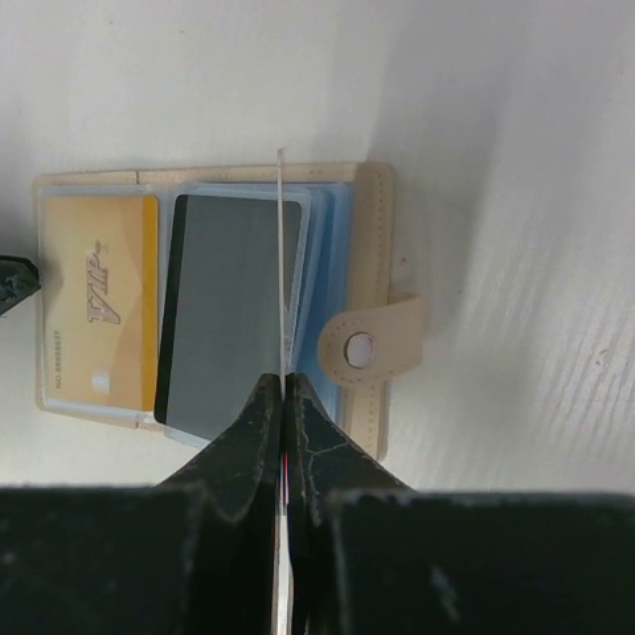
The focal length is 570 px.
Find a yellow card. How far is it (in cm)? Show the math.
Position in the image: (99, 228)
Edges: (99, 196), (100, 407)
Span in the image = √((100 - 99)² + (407 - 196)²) = 211 px
Real span ≈ 8.7 cm
Distance from the camera = focal length × real span / span in the image = 570 × 8.7 / 211 = 23.5 cm
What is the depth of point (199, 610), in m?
0.037
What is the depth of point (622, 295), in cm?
16.7
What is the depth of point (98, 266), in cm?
23.2
